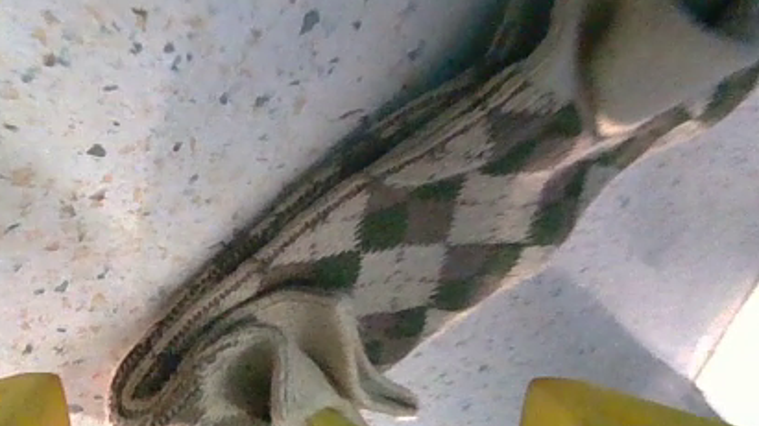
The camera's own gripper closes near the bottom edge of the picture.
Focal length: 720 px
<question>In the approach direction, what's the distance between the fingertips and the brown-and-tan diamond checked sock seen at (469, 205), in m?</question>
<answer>0.066</answer>
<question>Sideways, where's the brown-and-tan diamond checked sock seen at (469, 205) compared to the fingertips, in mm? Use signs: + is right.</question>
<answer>+38</answer>
